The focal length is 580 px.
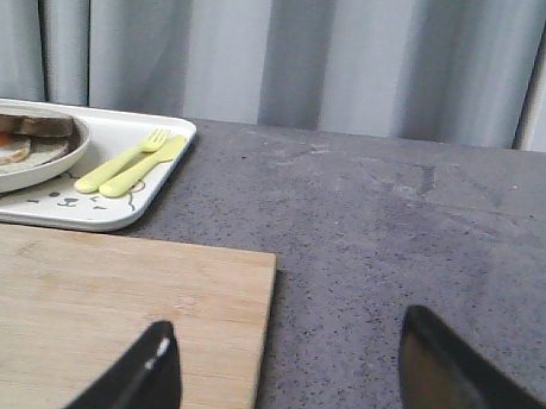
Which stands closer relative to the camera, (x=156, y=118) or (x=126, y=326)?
(x=126, y=326)

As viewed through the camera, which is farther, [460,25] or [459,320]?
[460,25]

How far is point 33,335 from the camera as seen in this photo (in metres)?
0.335

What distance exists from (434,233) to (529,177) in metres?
0.206

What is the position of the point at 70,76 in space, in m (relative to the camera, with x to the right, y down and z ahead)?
(-0.258, -0.163, 0.754)

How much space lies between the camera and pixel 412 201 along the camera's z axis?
57.3 centimetres

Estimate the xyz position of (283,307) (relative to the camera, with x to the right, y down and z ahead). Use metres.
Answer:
(0.007, 0.070, 0.402)

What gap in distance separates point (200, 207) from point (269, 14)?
0.296 metres

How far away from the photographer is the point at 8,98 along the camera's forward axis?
768 mm

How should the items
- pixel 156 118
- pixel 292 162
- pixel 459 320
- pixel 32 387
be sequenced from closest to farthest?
pixel 32 387 < pixel 459 320 < pixel 292 162 < pixel 156 118

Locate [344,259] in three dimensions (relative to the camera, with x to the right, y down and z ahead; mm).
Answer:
(57, 44, 465)

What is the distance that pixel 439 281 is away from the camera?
44.8 centimetres

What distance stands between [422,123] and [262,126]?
0.687 feet

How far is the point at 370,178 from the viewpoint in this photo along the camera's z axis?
2.027ft

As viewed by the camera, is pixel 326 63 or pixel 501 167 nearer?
pixel 501 167

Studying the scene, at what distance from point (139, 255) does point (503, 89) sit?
0.513 meters

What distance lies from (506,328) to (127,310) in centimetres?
25.1

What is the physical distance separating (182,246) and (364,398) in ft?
0.569

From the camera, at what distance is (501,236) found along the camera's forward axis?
522mm

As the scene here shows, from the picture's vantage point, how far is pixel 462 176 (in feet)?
2.100

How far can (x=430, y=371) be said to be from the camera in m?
0.094

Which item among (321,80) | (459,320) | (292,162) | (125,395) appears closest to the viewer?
(125,395)

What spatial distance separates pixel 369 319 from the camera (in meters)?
0.397
